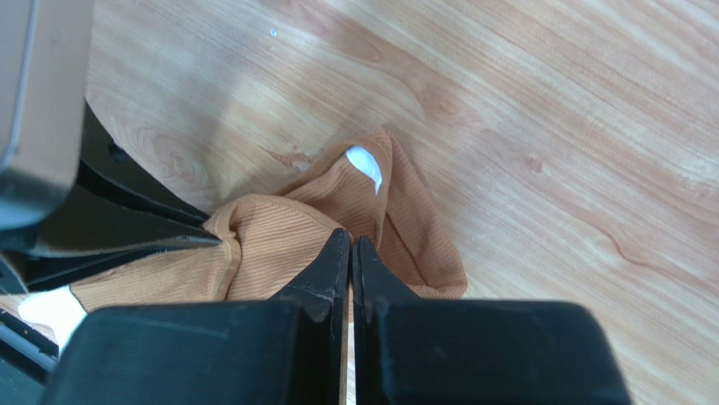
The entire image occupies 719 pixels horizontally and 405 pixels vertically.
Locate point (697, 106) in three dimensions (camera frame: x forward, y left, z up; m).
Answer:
(0.143, -0.137, 0.038)

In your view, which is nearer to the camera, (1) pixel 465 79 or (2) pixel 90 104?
(1) pixel 465 79

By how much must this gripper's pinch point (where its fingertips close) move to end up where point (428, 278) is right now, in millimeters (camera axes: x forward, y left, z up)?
(24, -36, -20)

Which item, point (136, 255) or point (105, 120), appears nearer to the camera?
point (136, 255)

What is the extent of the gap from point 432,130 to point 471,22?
0.155 ft

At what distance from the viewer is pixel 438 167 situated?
169 millimetres

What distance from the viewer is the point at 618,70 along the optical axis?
0.478ft

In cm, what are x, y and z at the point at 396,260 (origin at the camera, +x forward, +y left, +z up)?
(17.7, -2.0, -2.9)

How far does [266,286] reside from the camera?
0.19 m

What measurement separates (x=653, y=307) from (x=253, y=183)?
0.657 ft

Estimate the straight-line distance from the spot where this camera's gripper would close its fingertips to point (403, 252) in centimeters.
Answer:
3.6

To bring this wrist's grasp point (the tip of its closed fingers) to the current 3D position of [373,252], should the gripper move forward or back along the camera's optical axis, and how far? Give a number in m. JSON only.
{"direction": "back", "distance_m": 0.032}

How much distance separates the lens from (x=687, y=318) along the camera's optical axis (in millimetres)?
164

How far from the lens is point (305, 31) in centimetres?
16.5

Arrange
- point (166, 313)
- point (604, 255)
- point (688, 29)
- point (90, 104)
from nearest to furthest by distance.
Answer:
1. point (166, 313)
2. point (688, 29)
3. point (604, 255)
4. point (90, 104)

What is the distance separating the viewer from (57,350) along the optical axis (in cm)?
25.2

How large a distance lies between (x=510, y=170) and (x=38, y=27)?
0.529 feet

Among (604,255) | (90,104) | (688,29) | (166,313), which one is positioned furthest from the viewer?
(90,104)

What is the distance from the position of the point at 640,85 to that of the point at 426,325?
0.17 metres

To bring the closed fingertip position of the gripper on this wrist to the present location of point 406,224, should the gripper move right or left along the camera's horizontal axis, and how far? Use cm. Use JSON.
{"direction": "right", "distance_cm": 2.5}

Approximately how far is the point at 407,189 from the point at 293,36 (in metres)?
0.09

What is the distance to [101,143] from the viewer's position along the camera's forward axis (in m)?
0.12

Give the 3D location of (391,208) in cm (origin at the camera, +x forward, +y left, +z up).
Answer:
(17.2, -1.7, -0.4)

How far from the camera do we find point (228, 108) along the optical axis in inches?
7.14

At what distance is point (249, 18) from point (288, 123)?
0.05 meters

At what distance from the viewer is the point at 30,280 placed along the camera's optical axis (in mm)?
127

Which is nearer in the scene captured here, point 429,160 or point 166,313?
point 166,313
